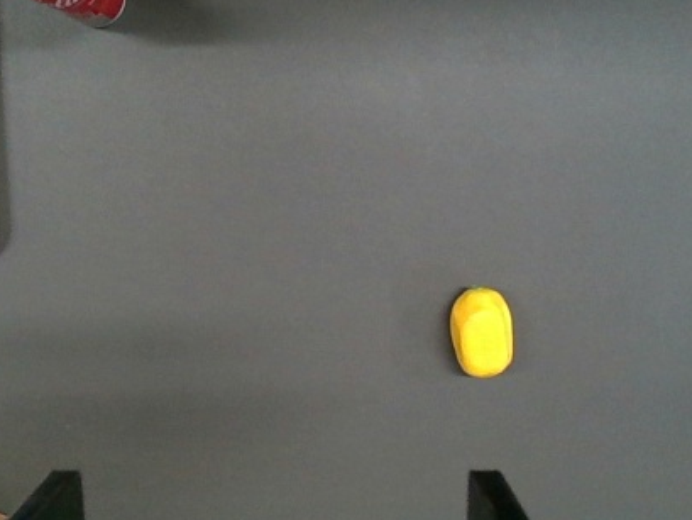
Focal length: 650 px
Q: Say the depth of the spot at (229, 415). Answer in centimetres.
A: About 61.0 cm from the camera.
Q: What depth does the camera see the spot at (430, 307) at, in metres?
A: Maybe 0.603 m.
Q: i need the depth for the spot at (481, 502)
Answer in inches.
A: Its depth is about 4.9 in.
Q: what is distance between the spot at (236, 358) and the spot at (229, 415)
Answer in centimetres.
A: It's about 5.7 cm.
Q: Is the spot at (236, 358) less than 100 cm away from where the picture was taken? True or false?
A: True
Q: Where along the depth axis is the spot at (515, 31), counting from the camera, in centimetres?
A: About 56.7 cm from the camera.
